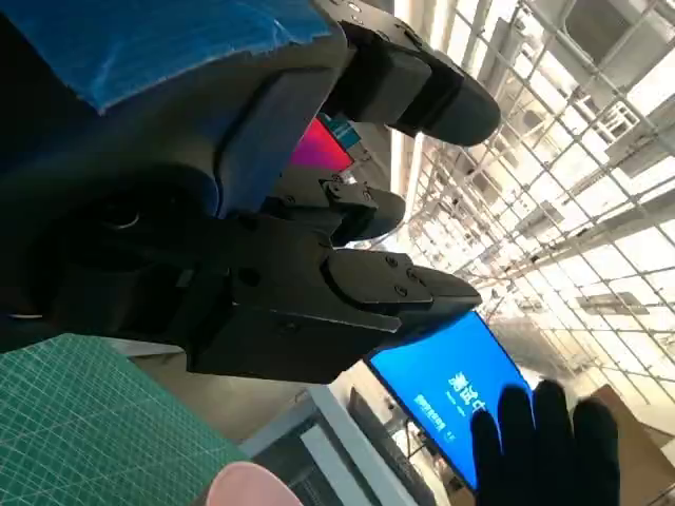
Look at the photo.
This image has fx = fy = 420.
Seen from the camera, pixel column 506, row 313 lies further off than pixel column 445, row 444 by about 389.9cm.
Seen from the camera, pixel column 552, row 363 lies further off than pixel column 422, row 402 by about 375.5cm.
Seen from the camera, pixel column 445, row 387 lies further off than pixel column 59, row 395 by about 87.8cm.
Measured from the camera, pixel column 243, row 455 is 55.8cm away.
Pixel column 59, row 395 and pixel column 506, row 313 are 532.9cm apart.
